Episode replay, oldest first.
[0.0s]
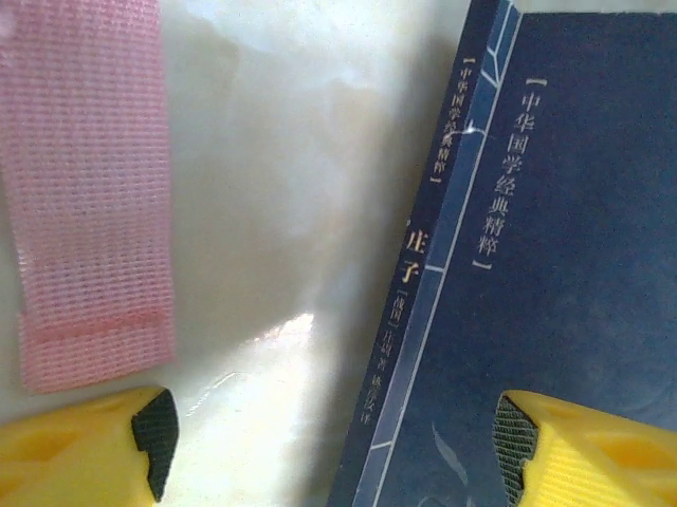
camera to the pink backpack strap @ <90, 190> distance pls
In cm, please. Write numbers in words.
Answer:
eight centimetres
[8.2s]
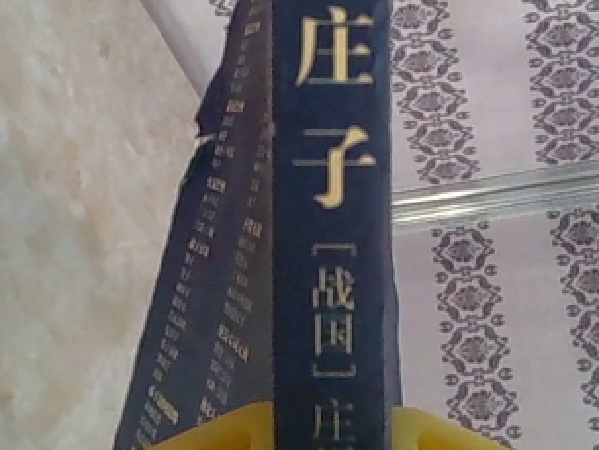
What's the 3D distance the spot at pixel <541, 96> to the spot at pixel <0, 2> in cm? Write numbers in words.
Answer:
fifty-three centimetres
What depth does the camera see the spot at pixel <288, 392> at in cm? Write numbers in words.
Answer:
six centimetres
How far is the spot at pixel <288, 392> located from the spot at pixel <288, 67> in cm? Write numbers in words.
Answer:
three centimetres
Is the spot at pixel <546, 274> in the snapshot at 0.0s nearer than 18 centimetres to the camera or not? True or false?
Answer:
true
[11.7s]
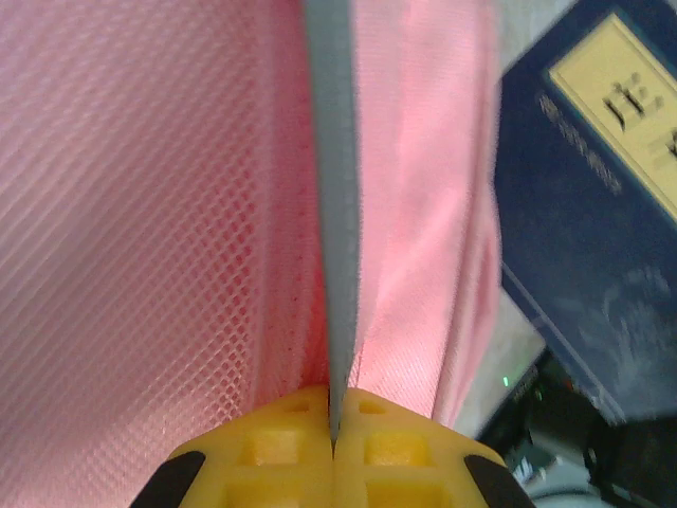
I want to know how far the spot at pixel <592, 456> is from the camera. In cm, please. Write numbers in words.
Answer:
thirty-three centimetres
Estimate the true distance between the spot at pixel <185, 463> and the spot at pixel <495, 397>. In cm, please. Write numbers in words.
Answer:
thirty-seven centimetres
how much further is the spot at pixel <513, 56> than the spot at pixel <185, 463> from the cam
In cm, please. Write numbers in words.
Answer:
twenty-six centimetres
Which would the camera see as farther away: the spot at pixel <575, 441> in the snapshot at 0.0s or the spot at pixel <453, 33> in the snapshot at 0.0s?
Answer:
the spot at pixel <453, 33> in the snapshot at 0.0s
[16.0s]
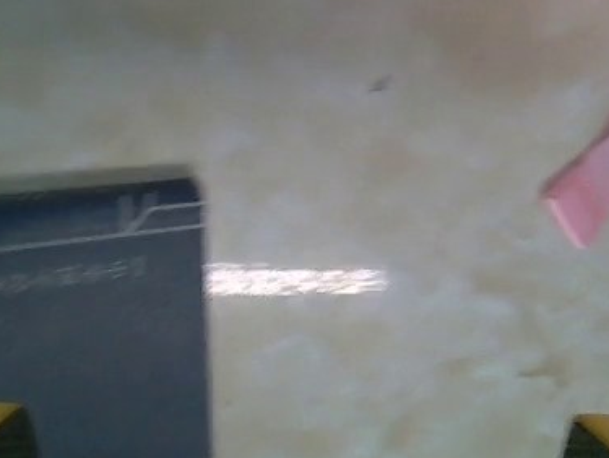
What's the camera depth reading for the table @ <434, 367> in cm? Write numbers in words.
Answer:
twenty-one centimetres
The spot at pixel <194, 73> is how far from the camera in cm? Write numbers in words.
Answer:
fifteen centimetres
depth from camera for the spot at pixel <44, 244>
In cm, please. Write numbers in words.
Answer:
fourteen centimetres
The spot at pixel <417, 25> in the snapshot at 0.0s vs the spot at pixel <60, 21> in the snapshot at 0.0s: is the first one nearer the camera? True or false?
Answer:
false
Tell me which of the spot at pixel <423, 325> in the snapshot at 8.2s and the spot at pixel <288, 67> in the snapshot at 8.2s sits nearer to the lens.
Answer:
the spot at pixel <288, 67> in the snapshot at 8.2s
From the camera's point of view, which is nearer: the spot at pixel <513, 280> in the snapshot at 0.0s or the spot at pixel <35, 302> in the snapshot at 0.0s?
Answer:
the spot at pixel <35, 302> in the snapshot at 0.0s
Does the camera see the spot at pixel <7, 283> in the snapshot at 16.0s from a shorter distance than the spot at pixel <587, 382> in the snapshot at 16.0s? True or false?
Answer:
true
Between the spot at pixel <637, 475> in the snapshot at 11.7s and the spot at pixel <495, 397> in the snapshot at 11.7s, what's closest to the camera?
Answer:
the spot at pixel <637, 475> in the snapshot at 11.7s
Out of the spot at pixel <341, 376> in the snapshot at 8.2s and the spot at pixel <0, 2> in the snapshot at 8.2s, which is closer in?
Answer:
the spot at pixel <341, 376> in the snapshot at 8.2s
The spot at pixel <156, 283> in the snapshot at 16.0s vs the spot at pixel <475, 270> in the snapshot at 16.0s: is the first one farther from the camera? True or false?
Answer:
false
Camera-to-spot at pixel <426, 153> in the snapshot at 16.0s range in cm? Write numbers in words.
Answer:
eighteen centimetres
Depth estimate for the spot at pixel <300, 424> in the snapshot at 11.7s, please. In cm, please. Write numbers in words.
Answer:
seven centimetres
